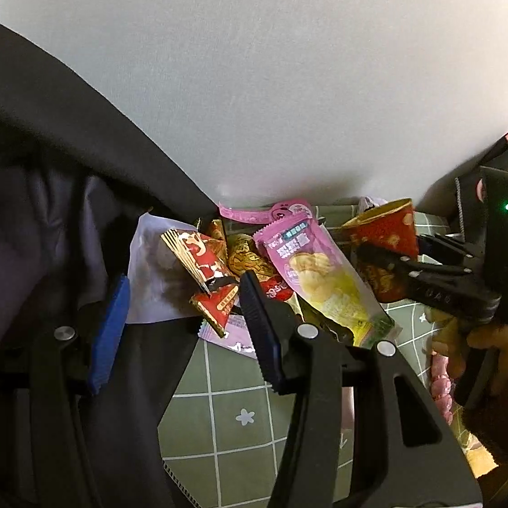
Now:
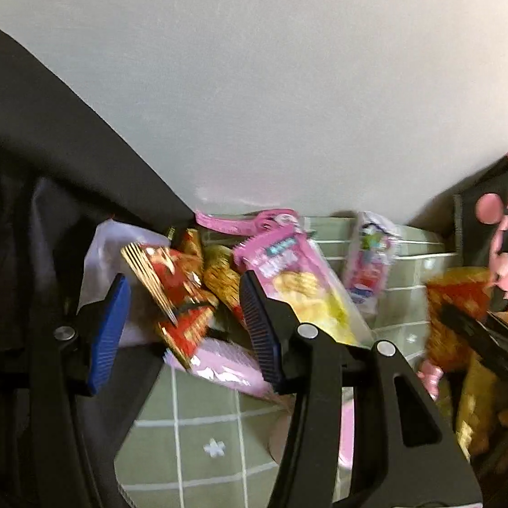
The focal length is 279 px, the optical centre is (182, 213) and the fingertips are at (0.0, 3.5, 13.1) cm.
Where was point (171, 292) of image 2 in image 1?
[204, 269]
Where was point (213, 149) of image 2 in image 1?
[233, 150]
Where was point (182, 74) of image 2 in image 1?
[203, 84]
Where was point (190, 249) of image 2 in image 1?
[216, 236]
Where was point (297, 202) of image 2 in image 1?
[309, 192]
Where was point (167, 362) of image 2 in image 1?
[200, 336]
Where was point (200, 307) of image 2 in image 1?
[228, 284]
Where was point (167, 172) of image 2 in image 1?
[194, 171]
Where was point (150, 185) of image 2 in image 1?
[179, 182]
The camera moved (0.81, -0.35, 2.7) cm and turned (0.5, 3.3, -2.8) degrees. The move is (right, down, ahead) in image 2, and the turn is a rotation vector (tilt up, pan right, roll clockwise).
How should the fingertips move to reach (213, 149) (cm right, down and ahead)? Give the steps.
Same point in image 1: (233, 150)
Lens distortion: small
With the camera's turn undone = (233, 150) rotated by (-0.5, -3.3, 2.8) degrees = (219, 155)
Shift in x = 219 − 213 = 6 px, too small to triangulate
Depth ≈ 18.2 cm
Right of the camera = (x − centre x) × depth / focal length = (213 − 182) × 18.2 / 279 = 2.0 cm
Down from the camera = (y − centre y) × depth / focal length = (149 − 213) × 18.2 / 279 = -4.2 cm
From the fingertips = (right, down, depth) − fingertips = (2.0, -4.2, 18.2) − (0.0, 3.5, 13.1) = (2.0, -7.7, 5.1) cm
Between the fingers? no
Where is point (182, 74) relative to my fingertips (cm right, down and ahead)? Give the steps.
Same point in image 1: (203, 84)
Lens distortion: too large to triangulate
Depth ≈ 13.9 cm
Right of the camera ≈ 0.0 cm
Down from the camera ≈ -7.6 cm
From the fingertips = (right, down, depth) − fingertips = (0.0, -7.6, 13.9) − (0.0, 3.5, 13.1) = (0.0, -11.1, 0.8) cm
Between the fingers? no
